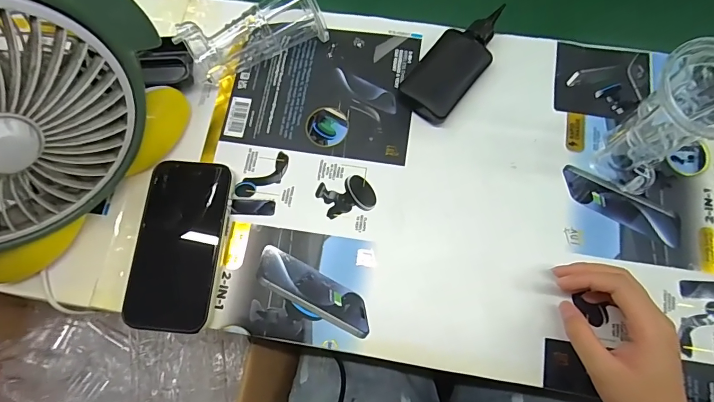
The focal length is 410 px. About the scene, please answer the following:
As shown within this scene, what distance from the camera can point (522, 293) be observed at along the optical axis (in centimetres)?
36.0

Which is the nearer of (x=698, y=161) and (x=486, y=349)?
(x=486, y=349)

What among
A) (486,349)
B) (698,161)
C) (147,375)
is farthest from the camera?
(147,375)

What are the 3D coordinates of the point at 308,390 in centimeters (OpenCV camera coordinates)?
(-5.8, 22.4, 48.0)

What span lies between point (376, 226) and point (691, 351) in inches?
11.26

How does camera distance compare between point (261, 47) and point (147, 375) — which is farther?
point (147, 375)

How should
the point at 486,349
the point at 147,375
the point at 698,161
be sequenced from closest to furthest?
the point at 486,349 < the point at 698,161 < the point at 147,375

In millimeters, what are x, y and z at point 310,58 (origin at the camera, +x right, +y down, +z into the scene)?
(-48, -148, 424)

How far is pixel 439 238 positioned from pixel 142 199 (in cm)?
27.6

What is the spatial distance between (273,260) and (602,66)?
0.386m

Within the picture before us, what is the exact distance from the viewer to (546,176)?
38.6 centimetres

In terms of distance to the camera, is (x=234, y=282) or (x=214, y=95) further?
(x=214, y=95)

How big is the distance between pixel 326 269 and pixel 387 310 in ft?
0.214

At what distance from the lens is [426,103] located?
1.266ft

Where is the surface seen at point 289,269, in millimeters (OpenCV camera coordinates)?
(-61, 62, 366)

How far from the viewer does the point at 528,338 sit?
34.8 centimetres

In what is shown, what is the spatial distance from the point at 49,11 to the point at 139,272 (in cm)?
30.7

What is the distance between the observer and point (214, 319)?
35.5 centimetres

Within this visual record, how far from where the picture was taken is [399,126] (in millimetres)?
401

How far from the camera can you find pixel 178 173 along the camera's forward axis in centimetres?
48.0

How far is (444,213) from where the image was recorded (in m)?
0.382

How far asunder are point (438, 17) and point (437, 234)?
1.042 meters

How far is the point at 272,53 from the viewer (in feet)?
1.402
